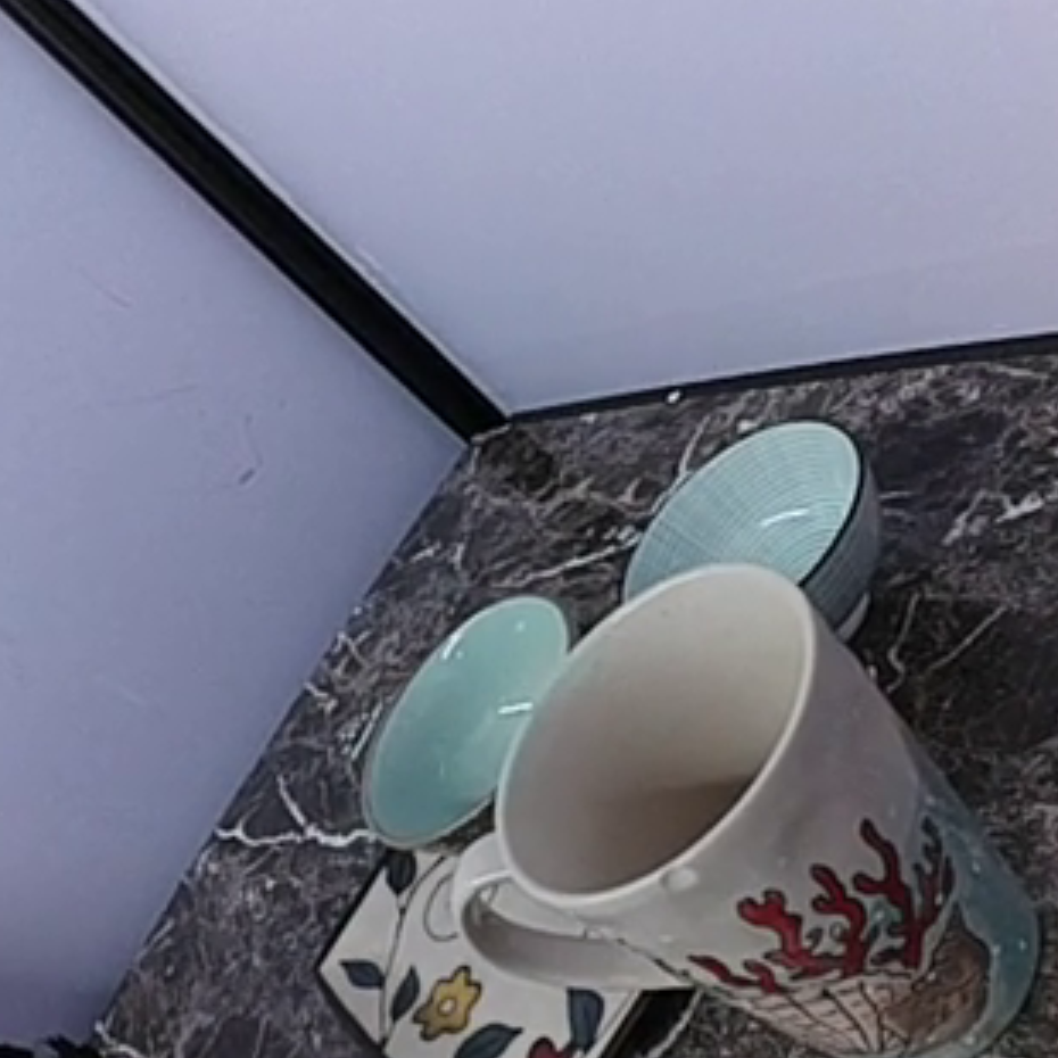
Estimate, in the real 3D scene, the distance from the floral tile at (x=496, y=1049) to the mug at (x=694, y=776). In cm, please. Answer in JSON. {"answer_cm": 17.7}
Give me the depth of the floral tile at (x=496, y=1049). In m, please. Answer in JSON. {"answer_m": 0.427}
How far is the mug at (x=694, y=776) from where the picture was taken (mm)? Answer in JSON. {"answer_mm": 320}
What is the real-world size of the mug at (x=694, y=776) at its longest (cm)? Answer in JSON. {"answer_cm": 13.3}
